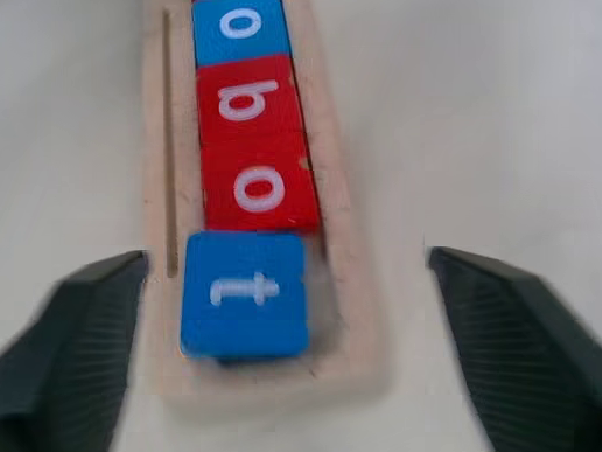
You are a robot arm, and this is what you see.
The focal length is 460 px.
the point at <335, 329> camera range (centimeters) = 13.2
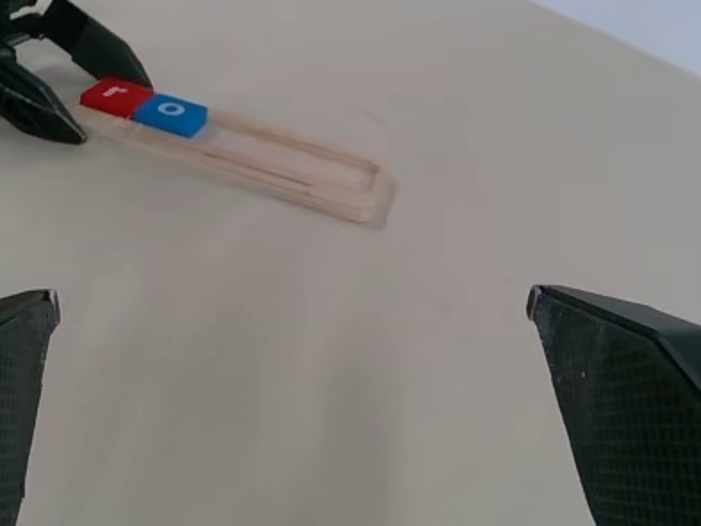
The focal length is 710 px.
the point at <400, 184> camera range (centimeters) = 37.8
